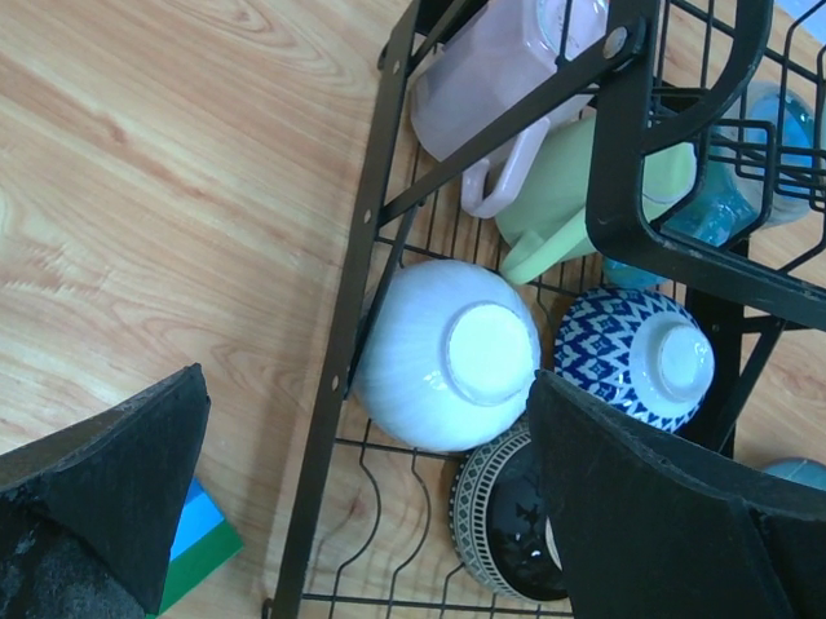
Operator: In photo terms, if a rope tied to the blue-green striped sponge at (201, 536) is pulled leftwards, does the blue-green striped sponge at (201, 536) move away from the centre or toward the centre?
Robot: away from the centre
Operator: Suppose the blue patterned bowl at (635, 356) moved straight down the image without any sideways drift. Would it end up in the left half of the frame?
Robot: no
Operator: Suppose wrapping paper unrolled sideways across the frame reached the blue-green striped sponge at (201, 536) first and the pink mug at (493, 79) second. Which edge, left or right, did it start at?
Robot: left
